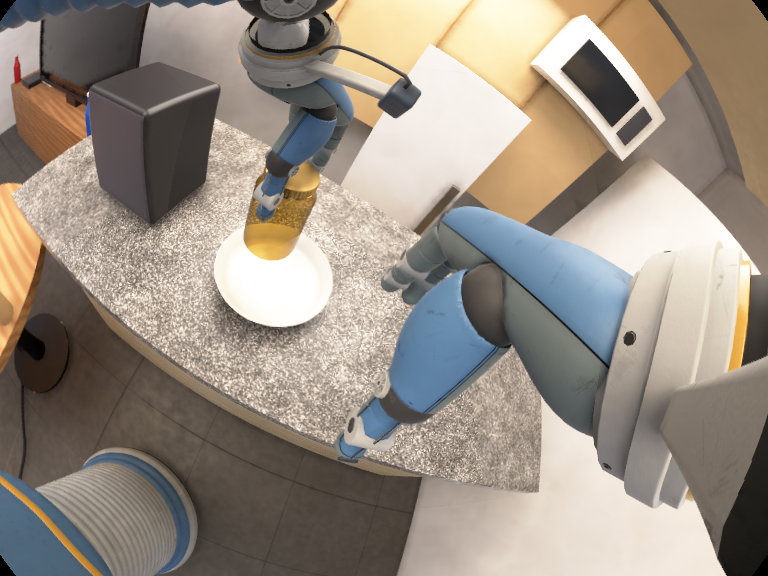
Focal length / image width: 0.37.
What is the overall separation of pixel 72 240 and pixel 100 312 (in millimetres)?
756

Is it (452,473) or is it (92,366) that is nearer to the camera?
(452,473)

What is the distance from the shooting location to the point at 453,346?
0.116 metres

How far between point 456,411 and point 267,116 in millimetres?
2207

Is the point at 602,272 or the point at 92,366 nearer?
the point at 602,272

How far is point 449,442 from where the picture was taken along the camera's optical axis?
0.609 meters

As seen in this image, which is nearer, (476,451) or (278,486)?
(476,451)

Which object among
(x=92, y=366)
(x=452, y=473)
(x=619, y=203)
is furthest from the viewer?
(x=619, y=203)

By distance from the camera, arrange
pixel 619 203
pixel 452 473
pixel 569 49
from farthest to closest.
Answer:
pixel 619 203, pixel 569 49, pixel 452 473

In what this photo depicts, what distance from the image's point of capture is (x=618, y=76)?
0.651 metres

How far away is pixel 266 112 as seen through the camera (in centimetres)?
170.4

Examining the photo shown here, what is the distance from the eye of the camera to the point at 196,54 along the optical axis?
1340mm

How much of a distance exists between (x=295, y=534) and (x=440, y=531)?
726 millimetres

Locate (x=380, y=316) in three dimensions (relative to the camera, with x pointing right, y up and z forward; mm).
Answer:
(-9, -72, 712)

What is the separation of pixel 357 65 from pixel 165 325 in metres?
1.391

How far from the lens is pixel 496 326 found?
0.107 meters

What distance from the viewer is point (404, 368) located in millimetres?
135

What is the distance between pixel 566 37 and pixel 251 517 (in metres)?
2.517

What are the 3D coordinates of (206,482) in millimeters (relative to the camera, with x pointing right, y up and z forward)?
(-821, -900, 900)

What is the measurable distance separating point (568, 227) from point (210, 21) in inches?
116.19

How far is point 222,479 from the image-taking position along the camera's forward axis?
0.950 meters

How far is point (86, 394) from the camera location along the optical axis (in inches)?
29.21

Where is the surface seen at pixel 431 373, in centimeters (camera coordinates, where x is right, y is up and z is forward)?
(2.2, -3.9, 12.5)
